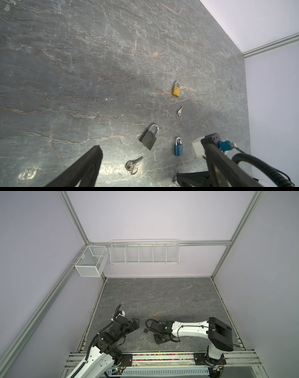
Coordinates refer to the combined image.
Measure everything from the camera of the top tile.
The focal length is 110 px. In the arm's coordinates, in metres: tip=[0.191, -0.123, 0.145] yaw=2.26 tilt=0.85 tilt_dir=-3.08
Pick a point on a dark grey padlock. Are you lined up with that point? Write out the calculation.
Dark grey padlock: at (149, 139)
Going straight down, the gripper lands at: (111, 131)
Gap right in the picture ~ 0.081 m
Gap up in the picture ~ -0.020 m
Picture right, in the arm's axes = (cos(yaw), sin(yaw)) = (cos(2.26), sin(2.26)) = (-0.636, 0.772)
Picture up, in the arm's axes = (-sin(yaw), cos(yaw)) = (-0.772, -0.636)
Move = gap right * picture right + gap up * picture up = 0.081 * (-0.636, 0.772) + (-0.020) * (-0.772, -0.636) = (-0.036, 0.075) m
Goal = tip + move = (0.191, -0.123) + (-0.036, 0.075) = (0.155, -0.048) m
Length of the move = sqrt((-0.036)**2 + 0.075**2) = 0.083 m
Lined up (within 0.02 m)? 0.083 >= 0.02, so no
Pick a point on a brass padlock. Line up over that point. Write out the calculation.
Brass padlock: at (176, 91)
Going straight down, the gripper lands at: (111, 131)
Gap right in the picture ~ 0.172 m
Gap up in the picture ~ 0.090 m
Picture right, in the arm's axes = (cos(yaw), sin(yaw)) = (cos(2.26), sin(2.26)) = (-0.636, 0.772)
Picture up, in the arm's axes = (-sin(yaw), cos(yaw)) = (-0.772, -0.636)
Move = gap right * picture right + gap up * picture up = 0.172 * (-0.636, 0.772) + 0.090 * (-0.772, -0.636) = (-0.179, 0.076) m
Goal = tip + move = (0.191, -0.123) + (-0.179, 0.076) = (0.012, -0.047) m
Length of the move = sqrt((-0.179)**2 + 0.076**2) = 0.194 m
Already lined up (within 0.02 m)? 0.194 >= 0.02, so no
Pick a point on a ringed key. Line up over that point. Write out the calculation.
Ringed key: at (133, 163)
Going straight down, the gripper lands at: (111, 131)
Gap right in the picture ~ 0.049 m
Gap up in the picture ~ -0.061 m
Picture right, in the arm's axes = (cos(yaw), sin(yaw)) = (cos(2.26), sin(2.26)) = (-0.636, 0.772)
Picture up, in the arm's axes = (-sin(yaw), cos(yaw)) = (-0.772, -0.636)
Move = gap right * picture right + gap up * picture up = 0.049 * (-0.636, 0.772) + (-0.061) * (-0.772, -0.636) = (0.016, 0.077) m
Goal = tip + move = (0.191, -0.123) + (0.016, 0.077) = (0.207, -0.046) m
Length of the move = sqrt(0.016**2 + 0.077**2) = 0.079 m
Already lined up (within 0.02 m)? 0.079 >= 0.02, so no
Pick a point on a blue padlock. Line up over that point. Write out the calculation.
Blue padlock: at (178, 148)
Going straight down, the gripper lands at: (111, 131)
Gap right in the picture ~ 0.172 m
Gap up in the picture ~ -0.052 m
Picture right, in the arm's axes = (cos(yaw), sin(yaw)) = (cos(2.26), sin(2.26)) = (-0.636, 0.772)
Picture up, in the arm's axes = (-sin(yaw), cos(yaw)) = (-0.772, -0.636)
Move = gap right * picture right + gap up * picture up = 0.172 * (-0.636, 0.772) + (-0.052) * (-0.772, -0.636) = (-0.069, 0.166) m
Goal = tip + move = (0.191, -0.123) + (-0.069, 0.166) = (0.122, 0.043) m
Length of the move = sqrt((-0.069)**2 + 0.166**2) = 0.180 m
Already lined up (within 0.02 m)? 0.180 >= 0.02, so no
